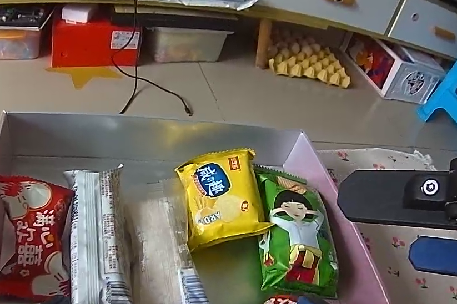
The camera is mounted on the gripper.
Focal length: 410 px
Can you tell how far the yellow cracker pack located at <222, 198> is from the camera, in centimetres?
approx. 28.9 centimetres
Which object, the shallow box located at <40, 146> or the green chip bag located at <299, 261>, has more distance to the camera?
the shallow box
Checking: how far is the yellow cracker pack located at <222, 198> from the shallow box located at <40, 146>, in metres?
approx. 0.142 metres
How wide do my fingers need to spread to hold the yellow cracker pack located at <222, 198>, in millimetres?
approx. 51 millimetres
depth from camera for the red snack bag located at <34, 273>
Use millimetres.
approx. 232 millimetres
